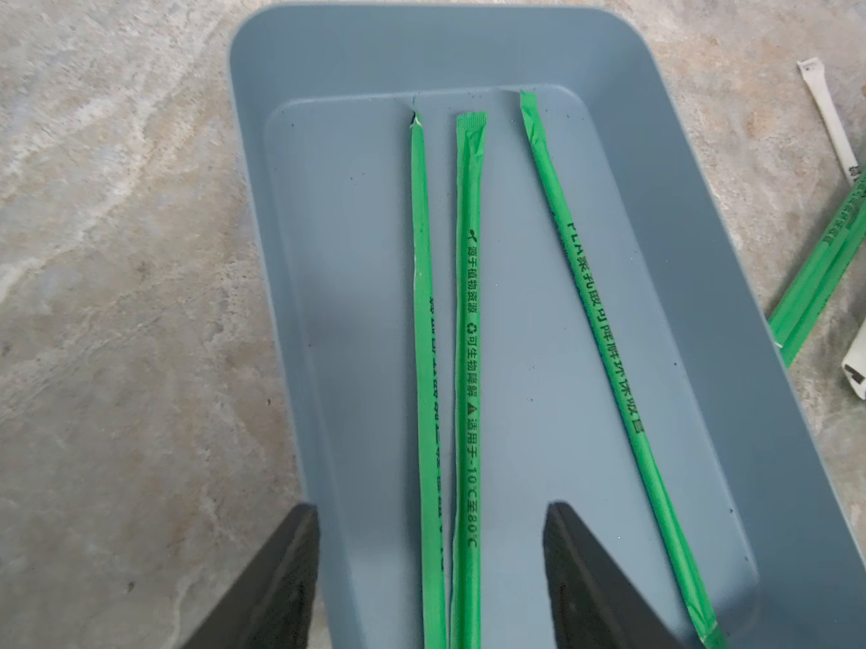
(1) How far sideways, vertically and forward or back is the green straw at x=692, y=591 from the tool tip?
Solution: right 10.0 centimeters, down 9.4 centimeters, forward 3.7 centimeters
